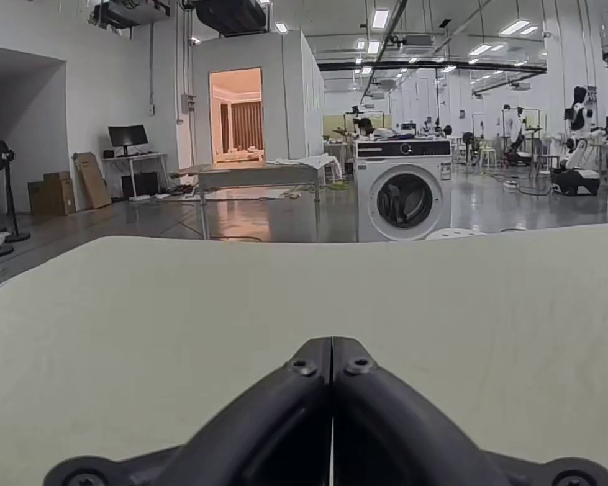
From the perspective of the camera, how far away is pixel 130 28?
5.63 meters

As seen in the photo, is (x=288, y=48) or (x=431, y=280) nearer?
(x=431, y=280)

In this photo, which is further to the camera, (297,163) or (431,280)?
(297,163)

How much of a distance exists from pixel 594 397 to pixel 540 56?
996.0cm

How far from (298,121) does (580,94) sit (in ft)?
16.94

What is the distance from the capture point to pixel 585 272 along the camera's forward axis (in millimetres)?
634

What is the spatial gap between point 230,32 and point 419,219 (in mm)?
6082

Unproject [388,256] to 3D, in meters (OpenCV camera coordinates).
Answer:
(0.221, 0.039, 0.908)

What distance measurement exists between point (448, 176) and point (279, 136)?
17.558 ft

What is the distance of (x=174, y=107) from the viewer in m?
6.16

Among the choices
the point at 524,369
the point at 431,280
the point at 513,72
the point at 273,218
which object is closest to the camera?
the point at 524,369

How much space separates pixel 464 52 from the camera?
24.067 feet

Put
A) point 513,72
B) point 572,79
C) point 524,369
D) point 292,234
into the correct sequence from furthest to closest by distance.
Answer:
point 513,72, point 572,79, point 292,234, point 524,369

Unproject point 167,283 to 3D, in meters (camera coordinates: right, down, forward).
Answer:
(-0.320, 0.101, 0.795)

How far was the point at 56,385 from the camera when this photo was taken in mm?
412

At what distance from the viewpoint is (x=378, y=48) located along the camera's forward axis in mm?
7757

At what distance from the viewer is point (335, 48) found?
318.24 inches

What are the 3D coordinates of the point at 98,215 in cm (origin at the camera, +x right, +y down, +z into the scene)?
(-302.6, -31.3, 463.6)

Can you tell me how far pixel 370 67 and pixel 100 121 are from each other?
606.5cm

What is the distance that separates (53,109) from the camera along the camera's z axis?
4.35 metres

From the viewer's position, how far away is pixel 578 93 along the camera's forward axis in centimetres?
365.0

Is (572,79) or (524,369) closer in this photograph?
(524,369)

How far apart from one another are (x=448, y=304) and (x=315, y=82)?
7.85 m
